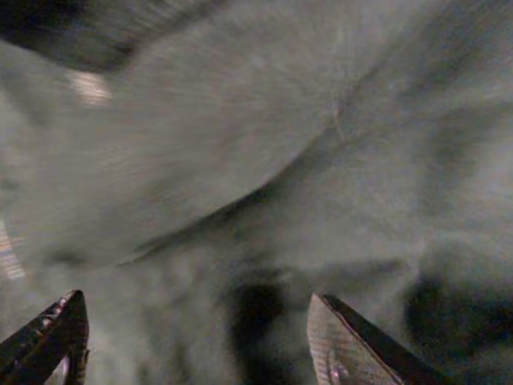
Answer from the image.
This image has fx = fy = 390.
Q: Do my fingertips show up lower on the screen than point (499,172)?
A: Yes.
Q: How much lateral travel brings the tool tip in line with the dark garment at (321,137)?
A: Probably 3.6 centimetres right.
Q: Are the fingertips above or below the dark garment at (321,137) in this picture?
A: In the picture, the fingertips are below the dark garment at (321,137).
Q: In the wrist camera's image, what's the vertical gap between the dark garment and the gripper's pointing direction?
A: You need 2.9 centimetres up.
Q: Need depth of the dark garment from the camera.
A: The depth is 12.1 centimetres.
